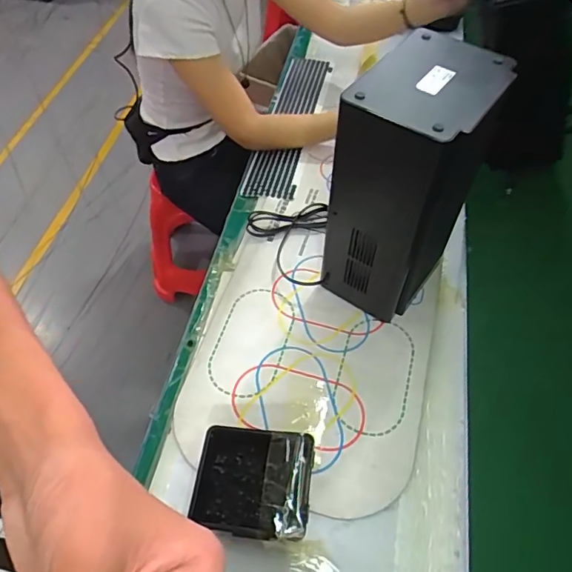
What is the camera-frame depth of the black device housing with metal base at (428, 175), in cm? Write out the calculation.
Edge pixels: (451, 33), (342, 298)
Actual size parallel to the image plane ≈ 39.5 cm
Apparent size = √((451 - 342)² + (298 - 33)²) = 287 px
Focal length ≈ 490 px
Depth = focal length × actual size / apparent size = 490 × 39.5 / 287 = 67.4 cm
